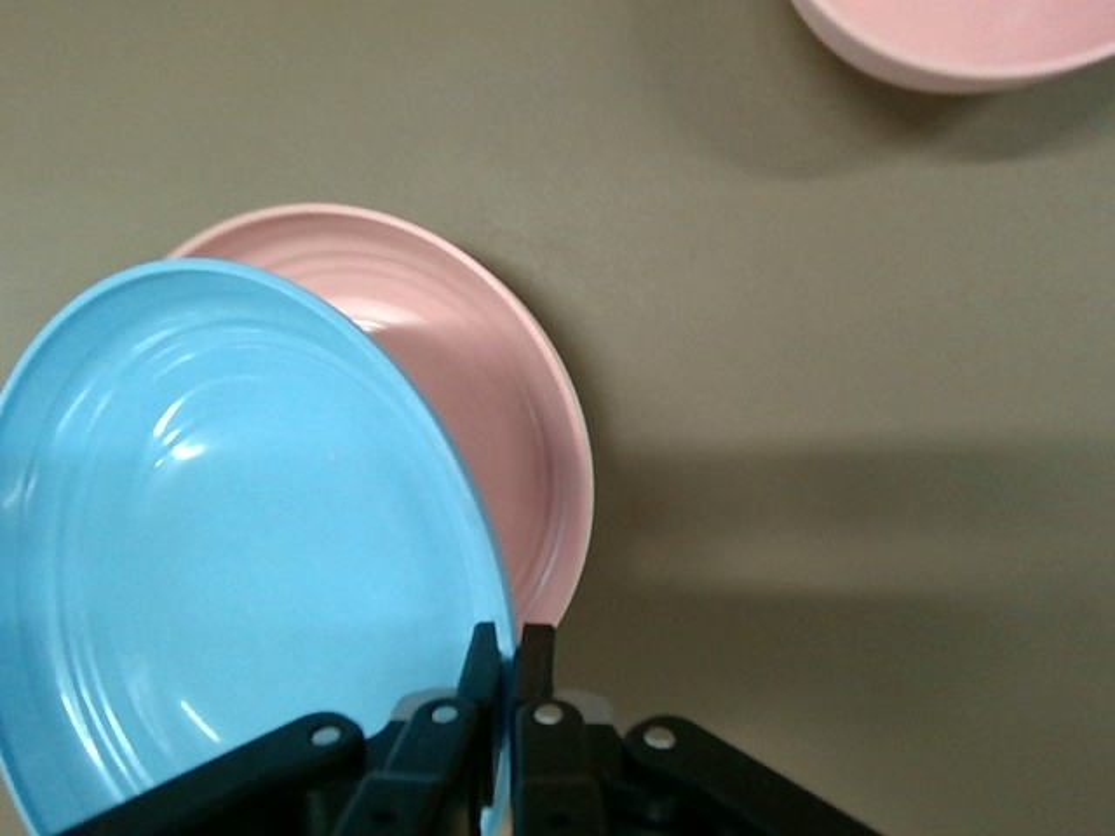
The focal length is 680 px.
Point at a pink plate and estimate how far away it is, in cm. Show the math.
Location: (466, 340)
Endpoints: (277, 207), (588, 533)
Size in pixels = √((588 - 277)² + (533 - 207)²) = 451 px
Real size ≈ 15.7 cm
Depth = focal length · real size / size in pixels = 680 · 15.7 / 451 = 23.7 cm
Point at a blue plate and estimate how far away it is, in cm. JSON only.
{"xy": [246, 539], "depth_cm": 19.4}
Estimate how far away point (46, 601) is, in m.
0.205
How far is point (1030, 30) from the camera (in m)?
0.207
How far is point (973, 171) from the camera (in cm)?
22.9
